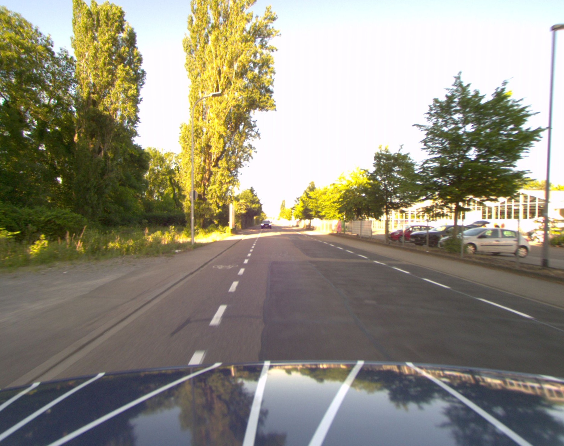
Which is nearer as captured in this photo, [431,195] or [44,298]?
[44,298]

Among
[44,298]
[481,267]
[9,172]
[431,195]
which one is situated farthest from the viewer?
[9,172]

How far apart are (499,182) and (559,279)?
4.73 m

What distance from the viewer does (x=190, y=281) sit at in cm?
786

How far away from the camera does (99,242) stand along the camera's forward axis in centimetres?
1255

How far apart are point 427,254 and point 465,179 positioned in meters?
4.28

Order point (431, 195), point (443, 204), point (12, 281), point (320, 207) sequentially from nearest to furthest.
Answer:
point (12, 281), point (431, 195), point (443, 204), point (320, 207)

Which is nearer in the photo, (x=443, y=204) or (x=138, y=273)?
(x=138, y=273)

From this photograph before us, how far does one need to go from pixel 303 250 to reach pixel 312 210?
33.5 meters

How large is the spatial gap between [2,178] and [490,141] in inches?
1321

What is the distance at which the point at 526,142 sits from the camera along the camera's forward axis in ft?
36.1

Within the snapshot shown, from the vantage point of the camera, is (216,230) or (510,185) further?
(216,230)

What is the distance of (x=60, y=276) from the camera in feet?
25.9

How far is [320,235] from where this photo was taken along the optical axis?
1353 inches

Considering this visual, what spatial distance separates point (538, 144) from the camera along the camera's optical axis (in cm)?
1167

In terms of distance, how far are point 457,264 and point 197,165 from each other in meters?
23.6

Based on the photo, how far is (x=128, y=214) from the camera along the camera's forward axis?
4344cm

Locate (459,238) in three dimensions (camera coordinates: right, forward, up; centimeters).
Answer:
(825, 1339, -73)

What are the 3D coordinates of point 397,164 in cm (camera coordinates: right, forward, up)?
(746, 1849, 384)

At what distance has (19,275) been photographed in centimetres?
789

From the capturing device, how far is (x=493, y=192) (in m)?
12.3

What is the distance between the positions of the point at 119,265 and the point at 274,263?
5.81 meters

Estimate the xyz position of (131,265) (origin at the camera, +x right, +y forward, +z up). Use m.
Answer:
(-5.72, 10.15, -1.61)
